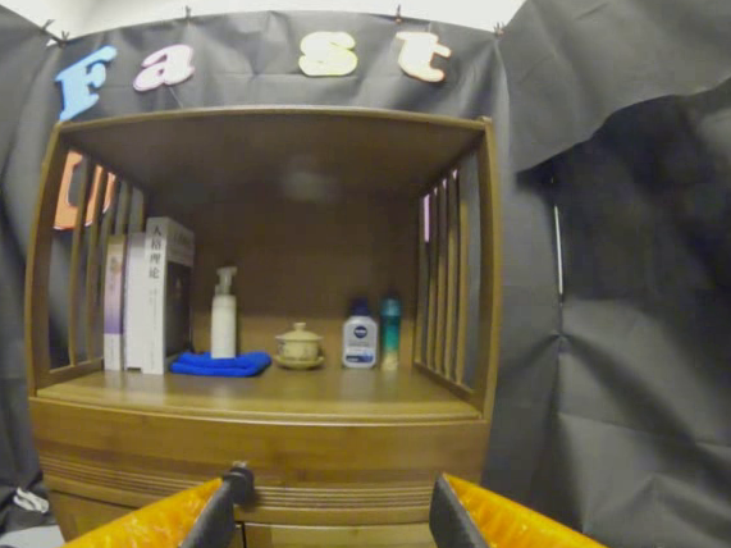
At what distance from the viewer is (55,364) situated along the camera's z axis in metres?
0.948

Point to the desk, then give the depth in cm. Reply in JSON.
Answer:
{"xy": [263, 391], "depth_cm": 49.7}

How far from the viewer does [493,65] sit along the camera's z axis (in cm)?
115.1

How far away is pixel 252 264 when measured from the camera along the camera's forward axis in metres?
0.741

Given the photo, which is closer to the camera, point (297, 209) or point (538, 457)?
point (297, 209)

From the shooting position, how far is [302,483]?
0.372 metres

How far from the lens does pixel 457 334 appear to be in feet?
1.779

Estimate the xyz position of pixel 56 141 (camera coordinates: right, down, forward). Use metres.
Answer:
(-0.376, -0.209, 0.381)

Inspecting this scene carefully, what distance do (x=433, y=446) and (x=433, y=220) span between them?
16.39 inches

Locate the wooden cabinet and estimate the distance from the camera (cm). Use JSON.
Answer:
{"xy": [263, 457], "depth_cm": 37.2}

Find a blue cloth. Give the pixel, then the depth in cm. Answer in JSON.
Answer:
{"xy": [219, 364], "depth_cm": 58.0}

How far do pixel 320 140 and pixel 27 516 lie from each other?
4.719 ft

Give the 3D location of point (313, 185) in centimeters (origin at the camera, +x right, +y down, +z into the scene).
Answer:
(-8.9, -18.1, 70.6)

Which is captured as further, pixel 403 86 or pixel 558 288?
pixel 403 86

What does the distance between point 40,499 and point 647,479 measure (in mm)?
1678

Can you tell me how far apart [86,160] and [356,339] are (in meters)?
0.563

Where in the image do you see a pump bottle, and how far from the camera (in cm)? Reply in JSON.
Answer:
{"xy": [223, 314], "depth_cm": 68.3}

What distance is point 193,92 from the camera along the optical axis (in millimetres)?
1081

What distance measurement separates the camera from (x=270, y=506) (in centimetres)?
36.2

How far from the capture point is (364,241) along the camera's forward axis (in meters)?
0.765

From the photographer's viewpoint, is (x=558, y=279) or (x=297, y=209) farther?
(x=558, y=279)

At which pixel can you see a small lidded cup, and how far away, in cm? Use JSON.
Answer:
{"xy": [298, 346], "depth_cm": 66.1}
